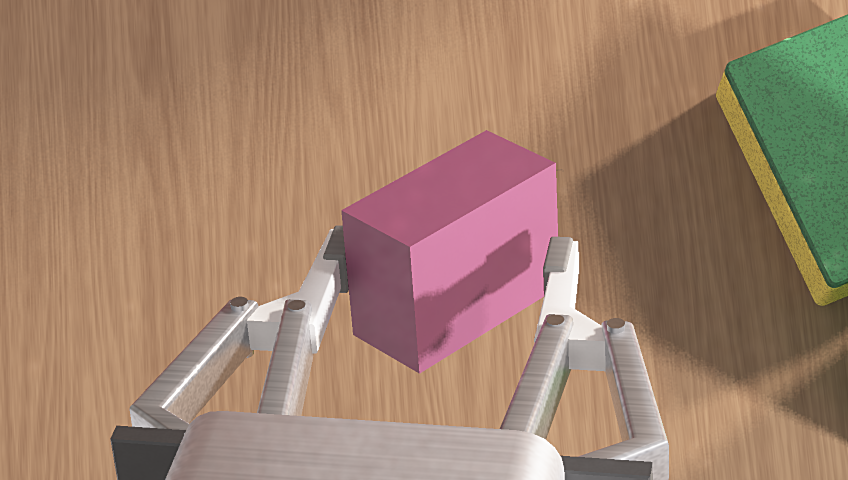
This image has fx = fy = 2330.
<question>camera to the spot at (x=339, y=307) distance pls
A. 952 mm
B. 509 mm</question>
<answer>A. 952 mm</answer>
<question>I'd like the distance from the camera to the spot at (x=385, y=109).
A. 976 mm
B. 1649 mm
C. 2788 mm
D. 577 mm</question>
<answer>A. 976 mm</answer>
<question>Range to the block located at (x=450, y=249)?
A. 597 mm
B. 359 mm</question>
<answer>A. 597 mm</answer>
<question>So how far away from us is the spot at (x=23, y=332) in this picture?
A. 4526 mm
B. 1597 mm
C. 949 mm
D. 2689 mm</question>
<answer>C. 949 mm</answer>
